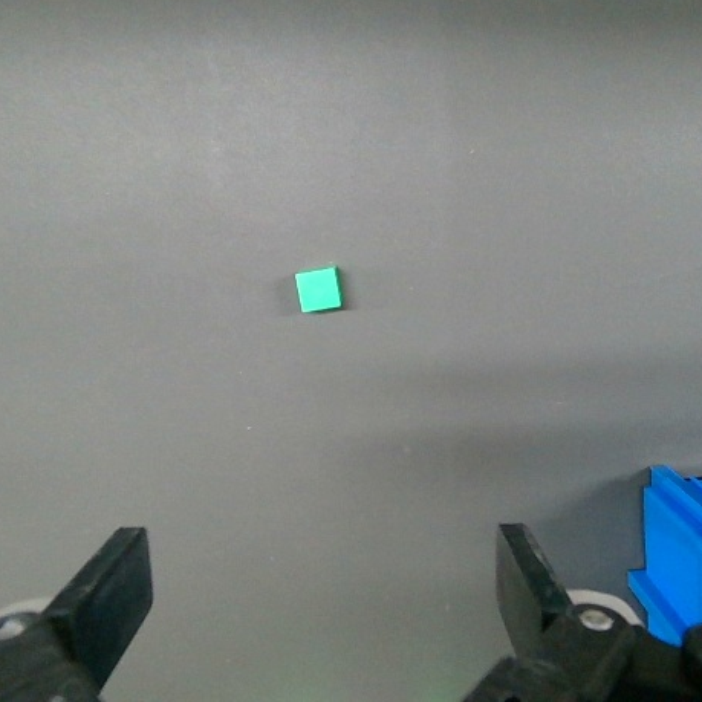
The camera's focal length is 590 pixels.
Question: Tell me if the green cube is further right than the fingers. Reply YES or NO.
Answer: NO

Question: To aim the TCP right at the green cube, is that up or down in the image?
Answer: Up

Question: distance camera the green cube
Answer: 54.5cm

